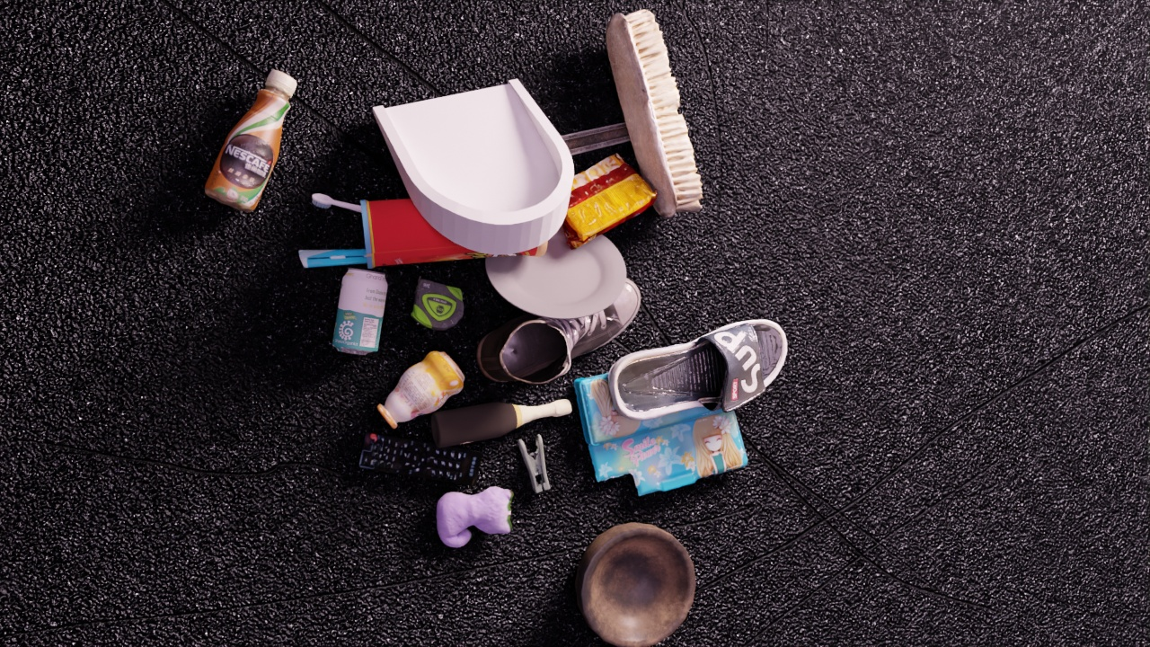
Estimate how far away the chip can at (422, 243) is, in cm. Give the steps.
Edge pixels: (370, 264), (494, 254)
Physical size parallel to the image plane: about 15.0 cm
Apparent size = sqrt((494 - 370)^2 + (264 - 254)^2) = 124 px
Focal length: about 820 px
Depth = focal length * physical size / apparent size = 820 * 15.0 / 124 = 99.2 cm
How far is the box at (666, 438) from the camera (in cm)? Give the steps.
Edge pixels: (583, 434), (741, 435)
Physical size parallel to the image plane: about 21.7 cm
Apparent size = sqrt((741 - 583)^2 + (435 - 434)^2) = 158 px
Depth = focal length * physical size / apparent size = 820 * 21.7 / 158 = 112.6 cm
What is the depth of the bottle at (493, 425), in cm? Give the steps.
Edge pixels: (431, 431), (572, 407)
Physical size parallel to the image plane: about 18.4 cm
Apparent size = sqrt((572 - 431)^2 + (431 - 407)^2) = 143 px
Depth = focal length * physical size / apparent size = 820 * 18.4 / 143 = 105.5 cm
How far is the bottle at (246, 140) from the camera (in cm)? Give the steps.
Edge pixels: (284, 72), (226, 204)
Physical size parallel to the image plane: about 16.9 cm
Apparent size = sqrt((284 - 226)^2 + (204 - 72)^2) = 144 px
Depth = focal length * physical size / apparent size = 820 * 16.9 / 144 = 96.2 cm
